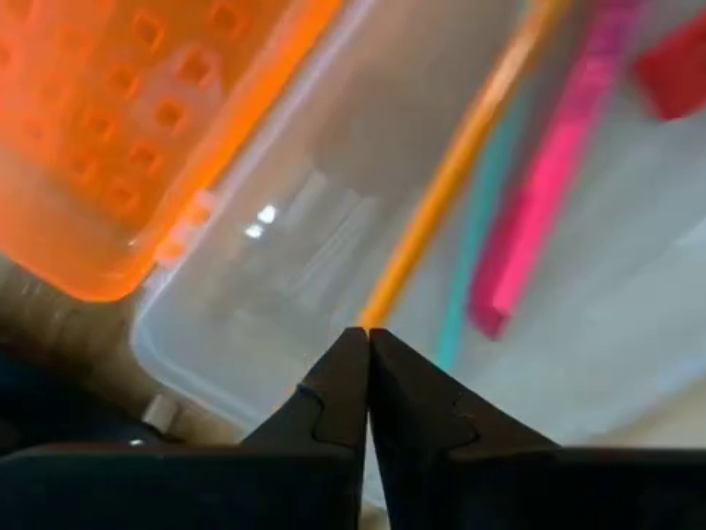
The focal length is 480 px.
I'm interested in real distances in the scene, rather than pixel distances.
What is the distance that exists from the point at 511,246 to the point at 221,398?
0.455ft

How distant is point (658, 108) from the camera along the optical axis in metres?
0.137

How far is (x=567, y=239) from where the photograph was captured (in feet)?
0.555

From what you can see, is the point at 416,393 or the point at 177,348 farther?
the point at 177,348

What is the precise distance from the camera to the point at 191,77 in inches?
5.78

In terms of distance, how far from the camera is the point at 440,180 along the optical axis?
16.0cm

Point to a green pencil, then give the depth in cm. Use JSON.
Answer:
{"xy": [483, 221], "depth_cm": 16.4}

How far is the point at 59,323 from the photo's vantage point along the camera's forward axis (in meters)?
0.193

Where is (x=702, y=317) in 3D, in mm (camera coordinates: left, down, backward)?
(-129, 19, -180)

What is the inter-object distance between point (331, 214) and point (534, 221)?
6.7 centimetres

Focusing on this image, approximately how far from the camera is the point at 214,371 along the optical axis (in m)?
0.205

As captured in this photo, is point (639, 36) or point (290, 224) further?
point (290, 224)

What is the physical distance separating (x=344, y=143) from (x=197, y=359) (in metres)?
0.113

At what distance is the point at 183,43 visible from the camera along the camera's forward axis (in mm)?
142

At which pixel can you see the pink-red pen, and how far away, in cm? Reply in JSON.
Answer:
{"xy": [549, 183], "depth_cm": 14.9}

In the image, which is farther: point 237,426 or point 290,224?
point 237,426

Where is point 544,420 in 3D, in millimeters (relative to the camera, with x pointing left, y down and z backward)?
(-83, 67, -208)

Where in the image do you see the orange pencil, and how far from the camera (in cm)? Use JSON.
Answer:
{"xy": [446, 183], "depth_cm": 16.0}

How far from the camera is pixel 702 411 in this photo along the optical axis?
0.655 feet

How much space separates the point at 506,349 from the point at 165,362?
14.3cm
